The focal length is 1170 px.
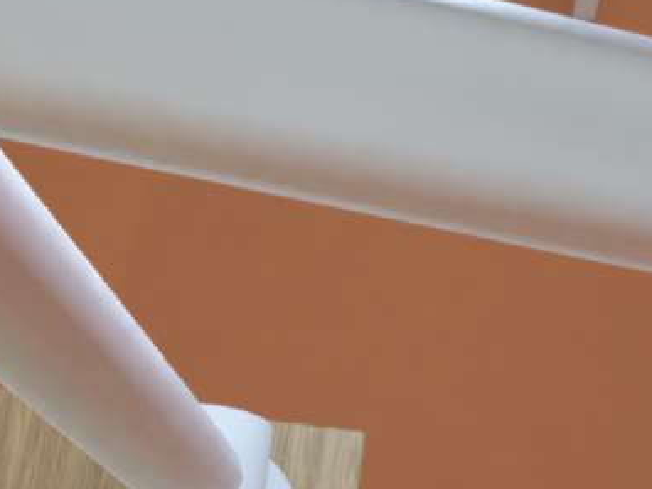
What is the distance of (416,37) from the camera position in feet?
1.108

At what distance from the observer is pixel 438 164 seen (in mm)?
344

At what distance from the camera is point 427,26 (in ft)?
1.117

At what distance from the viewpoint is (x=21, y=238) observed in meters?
0.487

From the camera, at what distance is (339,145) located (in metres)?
0.338

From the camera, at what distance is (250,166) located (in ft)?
1.129
